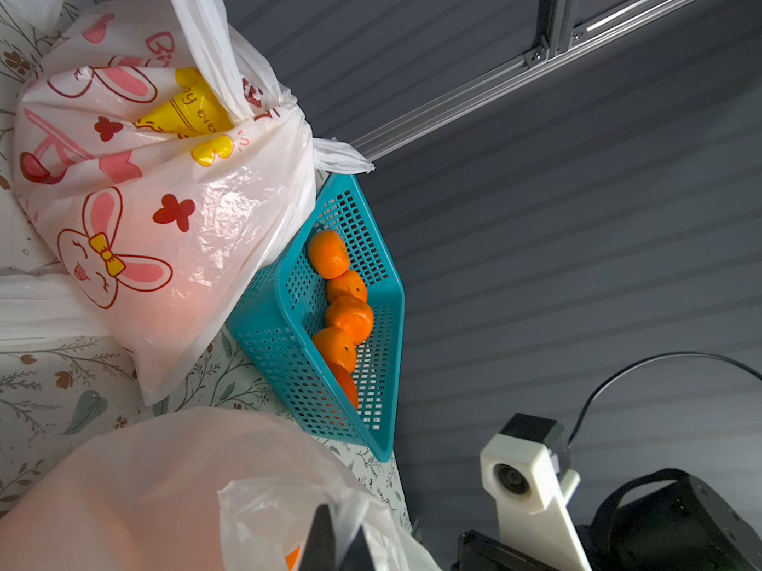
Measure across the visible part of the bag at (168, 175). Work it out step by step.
Physical span: about 19.3 cm
Edges: (53, 250), (292, 97)
Span in the image = sqrt((292 - 53)^2 + (250 - 97)^2) = 284 px
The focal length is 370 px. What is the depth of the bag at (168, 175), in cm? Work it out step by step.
Distance = focal length * physical span / span in the image = 370 * 19.3 / 284 = 25.1 cm
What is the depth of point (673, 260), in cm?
57.2
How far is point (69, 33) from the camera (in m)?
0.262
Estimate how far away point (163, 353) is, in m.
0.268
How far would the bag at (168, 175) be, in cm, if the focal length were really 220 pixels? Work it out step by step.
Distance = focal length * physical span / span in the image = 220 * 19.3 / 284 = 15.0 cm
